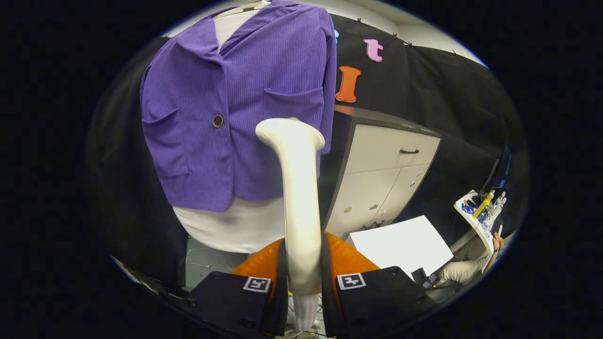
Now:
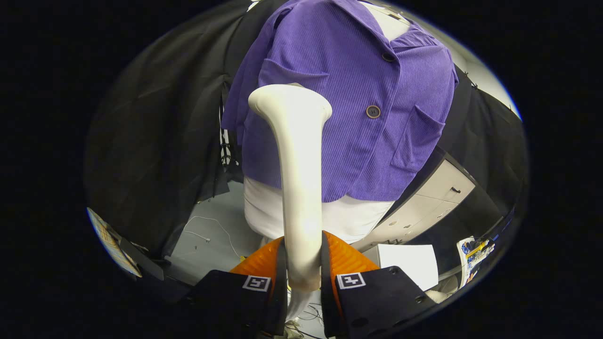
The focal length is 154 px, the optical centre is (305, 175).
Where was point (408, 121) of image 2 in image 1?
[263, 108]
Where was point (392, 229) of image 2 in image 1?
[354, 215]
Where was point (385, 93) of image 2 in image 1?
[220, 99]
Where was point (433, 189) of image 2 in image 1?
[371, 162]
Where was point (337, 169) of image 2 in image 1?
[215, 180]
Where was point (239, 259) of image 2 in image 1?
hidden
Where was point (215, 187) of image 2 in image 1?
hidden
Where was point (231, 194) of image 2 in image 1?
hidden
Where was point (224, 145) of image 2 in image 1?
hidden
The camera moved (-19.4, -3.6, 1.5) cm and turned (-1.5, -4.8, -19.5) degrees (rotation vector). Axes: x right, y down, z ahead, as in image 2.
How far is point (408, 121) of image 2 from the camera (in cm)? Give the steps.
Match in image 1: (263, 108)
Lens distortion: too large to triangulate
Depth ≈ 22.4 cm
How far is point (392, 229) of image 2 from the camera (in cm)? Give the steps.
Match in image 1: (354, 215)
Lens distortion: too large to triangulate
Depth ≈ 54.8 cm
